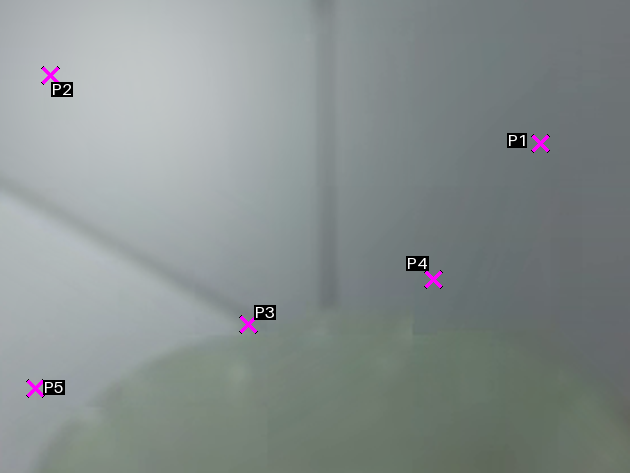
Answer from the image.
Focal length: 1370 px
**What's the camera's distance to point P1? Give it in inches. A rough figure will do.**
18 inches.

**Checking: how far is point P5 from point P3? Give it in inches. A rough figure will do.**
4 inches.

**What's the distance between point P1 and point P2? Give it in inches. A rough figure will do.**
11 inches.

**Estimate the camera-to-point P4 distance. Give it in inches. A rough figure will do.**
20 inches.

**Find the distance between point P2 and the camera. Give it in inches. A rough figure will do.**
25 inches.

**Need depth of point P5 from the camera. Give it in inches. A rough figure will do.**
23 inches.

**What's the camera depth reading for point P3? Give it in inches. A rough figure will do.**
24 inches.

